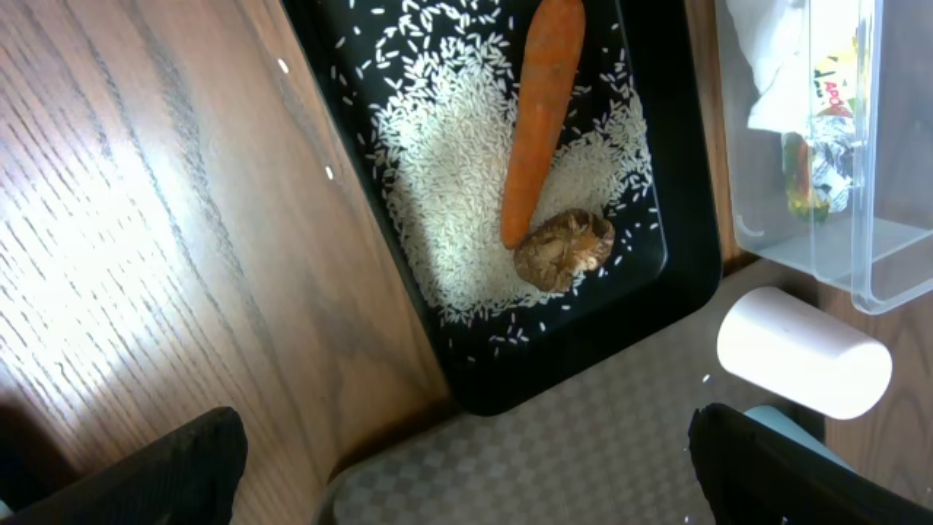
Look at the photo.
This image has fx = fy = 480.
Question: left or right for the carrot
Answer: Right.

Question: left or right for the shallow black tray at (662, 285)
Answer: Right.

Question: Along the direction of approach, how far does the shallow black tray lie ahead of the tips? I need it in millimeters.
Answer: 219 mm.

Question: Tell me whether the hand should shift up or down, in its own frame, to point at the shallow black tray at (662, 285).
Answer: Down.

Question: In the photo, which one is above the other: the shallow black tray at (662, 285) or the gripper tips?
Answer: The shallow black tray at (662, 285).

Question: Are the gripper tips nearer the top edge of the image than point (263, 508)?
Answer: Yes.

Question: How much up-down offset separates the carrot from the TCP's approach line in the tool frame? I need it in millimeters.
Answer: Up: 77 mm.

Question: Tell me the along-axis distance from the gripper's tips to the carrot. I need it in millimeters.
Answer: 193 mm.

